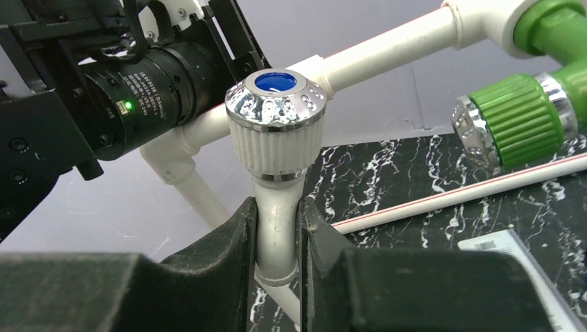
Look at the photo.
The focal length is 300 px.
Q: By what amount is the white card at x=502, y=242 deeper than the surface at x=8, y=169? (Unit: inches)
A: roughly 12.6 inches
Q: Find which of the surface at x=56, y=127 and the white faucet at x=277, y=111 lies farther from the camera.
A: the surface at x=56, y=127
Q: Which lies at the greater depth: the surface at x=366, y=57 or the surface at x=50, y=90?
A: the surface at x=366, y=57
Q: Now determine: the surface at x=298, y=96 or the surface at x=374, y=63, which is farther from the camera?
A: the surface at x=374, y=63
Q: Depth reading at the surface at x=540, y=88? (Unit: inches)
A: roughly 4.6 inches
